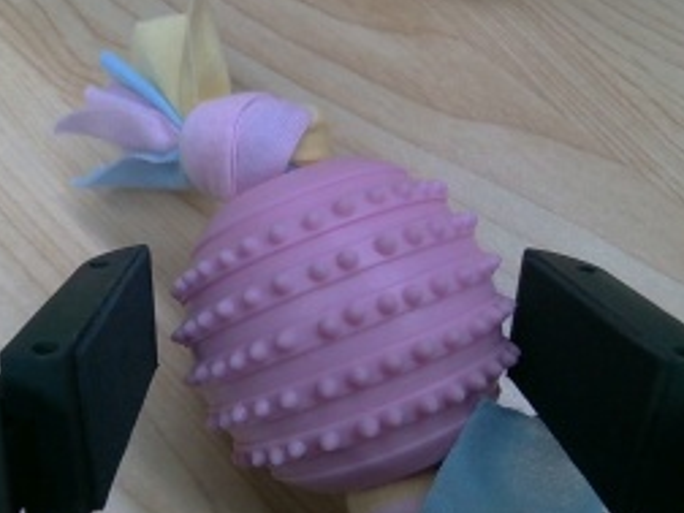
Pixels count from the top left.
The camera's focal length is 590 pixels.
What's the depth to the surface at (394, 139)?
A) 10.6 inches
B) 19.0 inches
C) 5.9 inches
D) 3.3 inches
C
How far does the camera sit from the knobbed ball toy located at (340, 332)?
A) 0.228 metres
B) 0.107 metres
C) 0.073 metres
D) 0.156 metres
C
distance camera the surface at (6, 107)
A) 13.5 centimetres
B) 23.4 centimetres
A
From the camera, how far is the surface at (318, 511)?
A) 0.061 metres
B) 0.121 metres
B
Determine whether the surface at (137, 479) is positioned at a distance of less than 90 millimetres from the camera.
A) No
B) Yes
A
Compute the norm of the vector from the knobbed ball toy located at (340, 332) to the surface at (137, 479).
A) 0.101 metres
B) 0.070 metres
B
